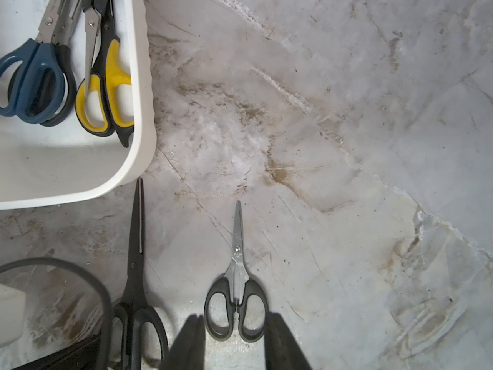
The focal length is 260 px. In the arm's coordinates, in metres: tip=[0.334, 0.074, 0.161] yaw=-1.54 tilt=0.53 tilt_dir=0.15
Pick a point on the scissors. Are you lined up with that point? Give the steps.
Scissors: pixel (226, 286)
Where the gripper would land: (247, 249)
Error right in the picture ≈ -0.019 m
Error up in the picture ≈ -0.031 m
Picture right, in the arm's axes = (cos(yaw), sin(yaw)) = (cos(-1.54), sin(-1.54)) = (0.031, -1.000)
Picture up, in the arm's axes = (-sin(yaw), cos(yaw)) = (1.000, 0.031)
Move = error right × picture right + error up × picture up = -0.019 × (0.031, -1.000) + (-0.031) × (1.000, 0.031) = (-0.032, 0.018) m
Target = tip + move = (0.334, 0.074) + (-0.032, 0.018) = (0.302, 0.092) m
Length of the move = √((-0.032)² + 0.018²) = 0.037 m
Lined up (within 0.02 m)? 0.037 ≥ 0.02, so no
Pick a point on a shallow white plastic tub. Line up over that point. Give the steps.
Shallow white plastic tub: pixel (4, 163)
Where the gripper would land: (247, 249)
Error right in the picture ≈ -0.223 m
Error up in the picture ≈ 0.072 m
Picture right, in the arm's axes = (cos(yaw), sin(yaw)) = (cos(-1.54), sin(-1.54)) = (0.031, -1.000)
Picture up, in the arm's axes = (-sin(yaw), cos(yaw)) = (1.000, 0.031)
Move = error right × picture right + error up × picture up = -0.223 × (0.031, -1.000) + 0.072 × (1.000, 0.031) = (0.065, 0.225) m
Target = tip + move = (0.334, 0.074) + (0.065, 0.225) = (0.399, 0.299) m
Length of the move = √(0.065² + 0.225²) = 0.234 m
Lined up before the move (within 0.02 m)? 0.234 ≥ 0.02, so no
